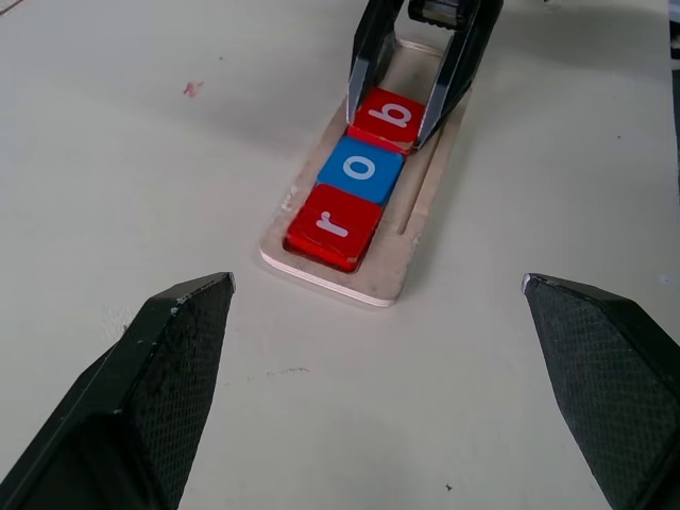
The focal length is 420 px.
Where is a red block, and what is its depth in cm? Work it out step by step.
Pixel: (334, 225)
Edge pixels: (299, 213), (369, 241)
Size in the image = sqrt((369 - 299)^2 + (241 - 213)^2) = 75 px
Physical size ≈ 3.1 cm
Distance from the camera = focal length * physical size / size in the image = 420 * 3.1 / 75 = 17.4 cm
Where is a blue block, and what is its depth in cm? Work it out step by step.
Pixel: (359, 169)
Edge pixels: (330, 158), (395, 181)
Size in the image = sqrt((395 - 330)^2 + (181 - 158)^2) = 69 px
Physical size ≈ 3.1 cm
Distance from the camera = focal length * physical size / size in the image = 420 * 3.1 / 69 = 18.9 cm
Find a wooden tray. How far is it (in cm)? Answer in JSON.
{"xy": [376, 284], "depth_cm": 16.4}
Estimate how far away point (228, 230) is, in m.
0.171
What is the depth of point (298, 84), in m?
0.214
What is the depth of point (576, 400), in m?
0.080
